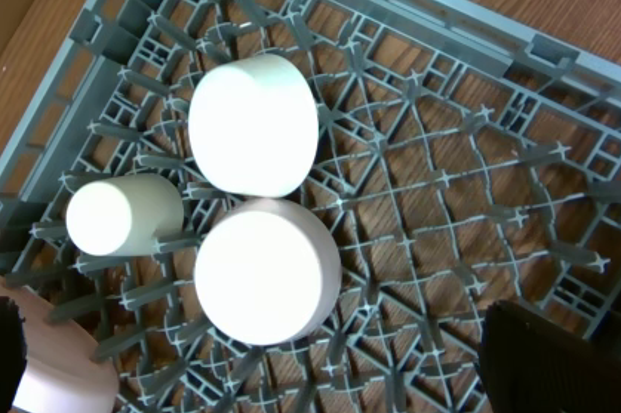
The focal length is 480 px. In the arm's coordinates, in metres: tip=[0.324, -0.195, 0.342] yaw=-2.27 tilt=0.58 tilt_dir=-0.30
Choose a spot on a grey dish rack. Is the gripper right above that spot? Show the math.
Grey dish rack: at (516, 181)
Where the gripper would land: (347, 225)
Error right in the picture ≈ 0.136 m
Error up in the picture ≈ 0.039 m
Picture right, in the arm's axes = (cos(yaw), sin(yaw)) = (cos(-2.27), sin(-2.27)) = (-0.644, -0.765)
Picture up, in the arm's axes = (-sin(yaw), cos(yaw)) = (0.765, -0.644)
Move = error right × picture right + error up × picture up = 0.136 × (-0.644, -0.765) + 0.039 × (0.765, -0.644) = (-0.058, -0.129) m
Goal = tip + move = (0.324, -0.195) + (-0.058, -0.129) = (0.266, -0.324) m
Length of the move = √((-0.058)² + (-0.129)²) = 0.141 m
Lined up (within 0.02 m)? 0.141 ≥ 0.02, so no
